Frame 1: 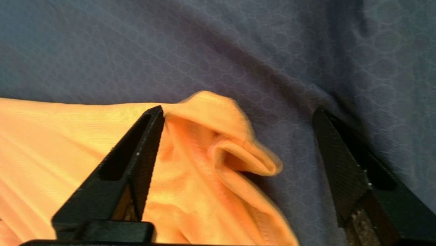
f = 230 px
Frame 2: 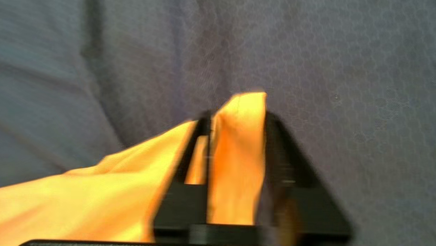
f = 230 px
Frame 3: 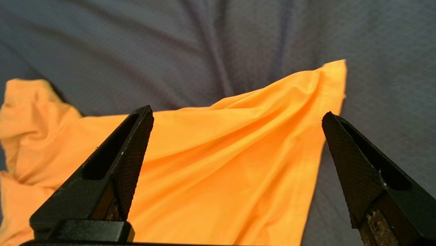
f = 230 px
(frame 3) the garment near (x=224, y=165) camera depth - 28.4 centimetres
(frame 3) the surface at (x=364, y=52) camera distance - 23.9 centimetres
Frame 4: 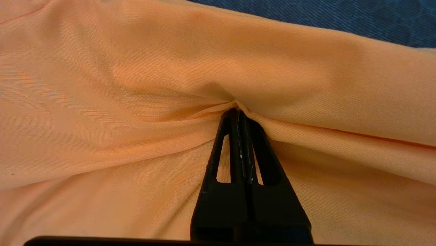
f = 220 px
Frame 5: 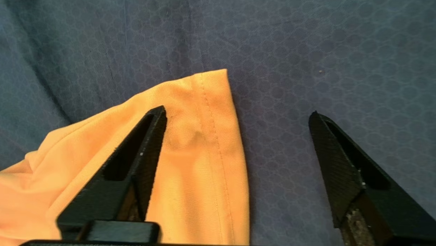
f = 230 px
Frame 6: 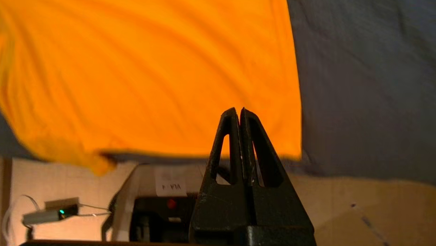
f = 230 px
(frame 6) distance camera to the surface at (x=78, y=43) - 40.3 centimetres
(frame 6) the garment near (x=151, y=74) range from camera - 37.5 centimetres
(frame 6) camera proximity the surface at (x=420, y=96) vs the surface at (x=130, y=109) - the surface at (x=420, y=96)
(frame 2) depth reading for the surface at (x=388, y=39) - 15.3 centimetres
